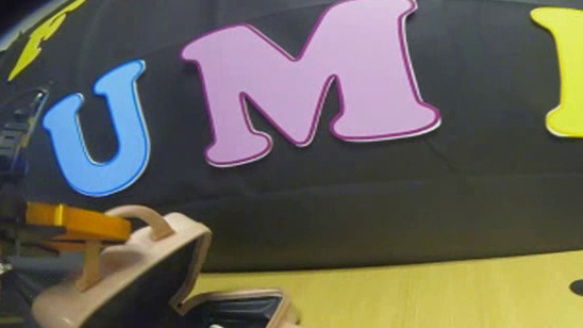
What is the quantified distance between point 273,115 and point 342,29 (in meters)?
0.176

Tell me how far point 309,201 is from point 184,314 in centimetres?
33.0

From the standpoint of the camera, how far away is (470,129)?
1.346 feet

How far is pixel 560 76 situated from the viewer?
333mm

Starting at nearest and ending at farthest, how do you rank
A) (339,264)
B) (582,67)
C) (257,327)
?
(582,67)
(257,327)
(339,264)

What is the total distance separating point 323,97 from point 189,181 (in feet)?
0.978

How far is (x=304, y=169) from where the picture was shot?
510mm

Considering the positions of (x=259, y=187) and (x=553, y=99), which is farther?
(x=259, y=187)

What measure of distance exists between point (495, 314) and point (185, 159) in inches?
23.09

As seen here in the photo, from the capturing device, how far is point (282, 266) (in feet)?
2.026

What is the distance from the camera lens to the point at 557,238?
408mm

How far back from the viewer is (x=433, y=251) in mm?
499

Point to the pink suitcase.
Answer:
(135,285)

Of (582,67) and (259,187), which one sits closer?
(582,67)

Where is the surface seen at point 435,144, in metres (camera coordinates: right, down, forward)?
(0.202, -0.039, 0.435)

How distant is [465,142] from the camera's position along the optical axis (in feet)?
1.372

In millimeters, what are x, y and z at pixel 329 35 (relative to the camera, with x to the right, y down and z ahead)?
(30, -217, 426)

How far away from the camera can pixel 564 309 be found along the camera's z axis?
0.278 metres
